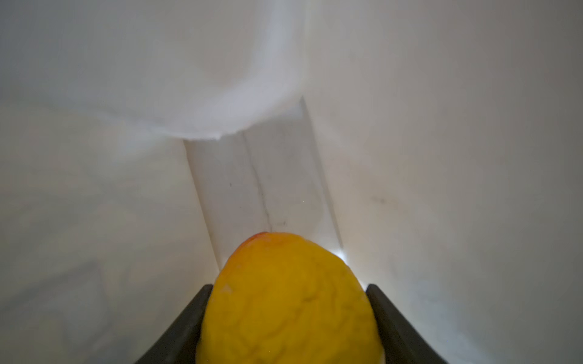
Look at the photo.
1. By how much, and which way, is the yellow fruit at <284, 315> off to the side of the gripper in millimeters? A rough figure will do.
left 1 millimetre
